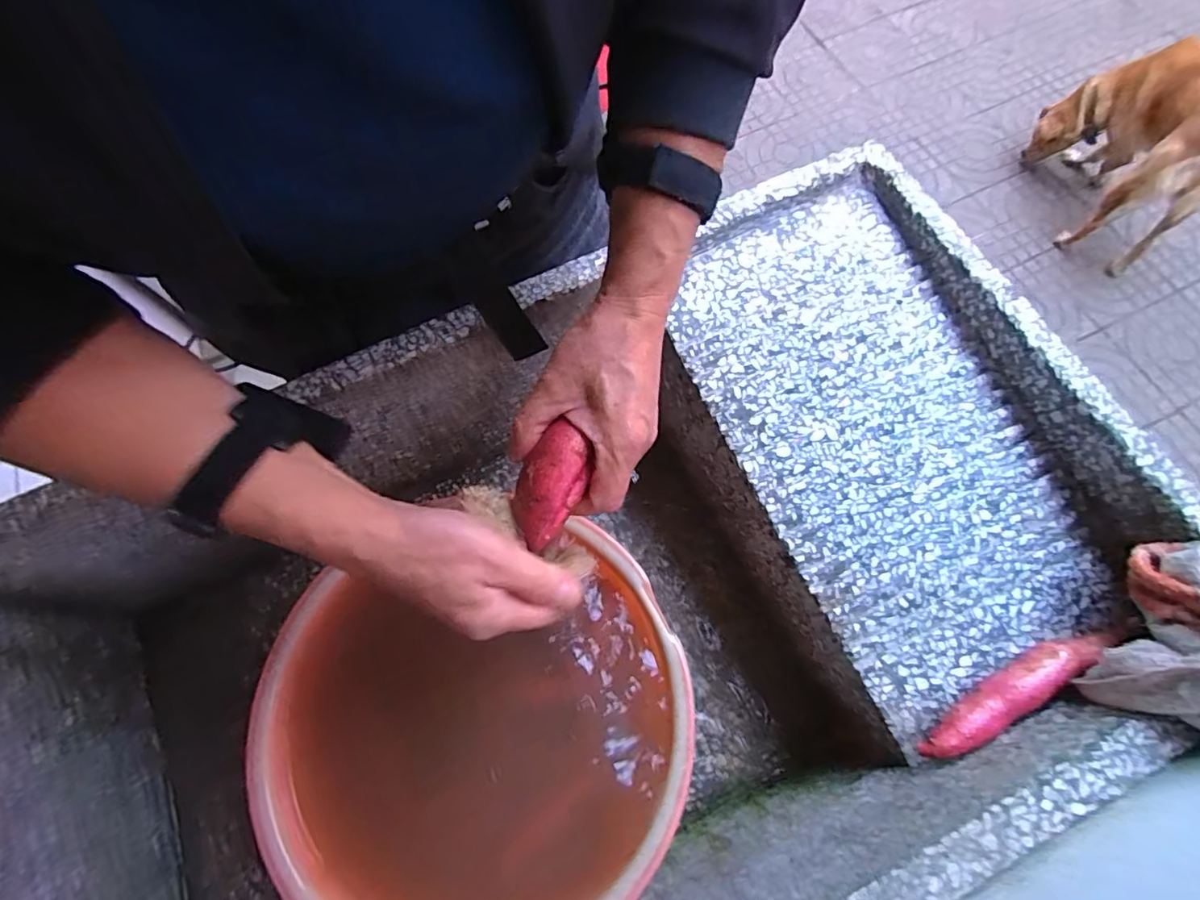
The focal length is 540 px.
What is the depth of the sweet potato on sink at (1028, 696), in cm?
38.8
